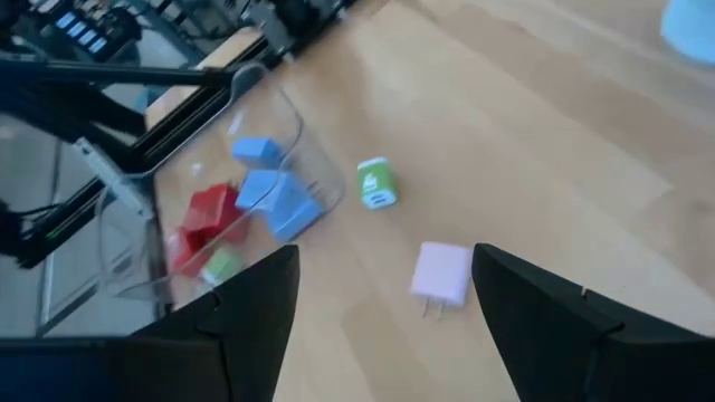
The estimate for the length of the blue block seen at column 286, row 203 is 9 centimeters.
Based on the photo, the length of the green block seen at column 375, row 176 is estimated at 5 centimeters.
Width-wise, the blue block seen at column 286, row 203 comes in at 6 centimeters.
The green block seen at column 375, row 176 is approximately 3 centimeters in width.
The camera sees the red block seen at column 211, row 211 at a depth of 43 centimeters.
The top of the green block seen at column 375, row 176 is 3 centimeters above the work surface.
